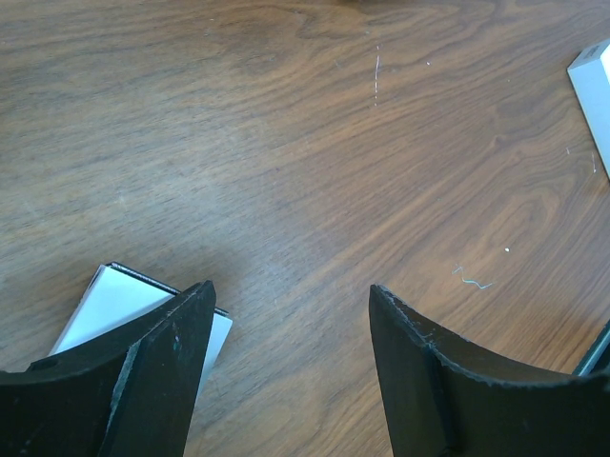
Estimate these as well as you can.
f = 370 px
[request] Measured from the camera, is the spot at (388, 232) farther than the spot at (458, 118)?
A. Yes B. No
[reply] B. No
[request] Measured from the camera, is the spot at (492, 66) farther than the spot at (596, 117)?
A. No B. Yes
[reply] A. No
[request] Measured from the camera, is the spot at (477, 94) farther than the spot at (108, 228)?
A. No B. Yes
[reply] B. Yes
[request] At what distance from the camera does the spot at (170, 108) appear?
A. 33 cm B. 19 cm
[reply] B. 19 cm
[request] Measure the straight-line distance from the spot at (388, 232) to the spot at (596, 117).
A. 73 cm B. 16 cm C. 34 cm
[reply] C. 34 cm
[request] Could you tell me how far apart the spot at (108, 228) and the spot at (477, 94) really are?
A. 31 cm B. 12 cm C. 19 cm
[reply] A. 31 cm
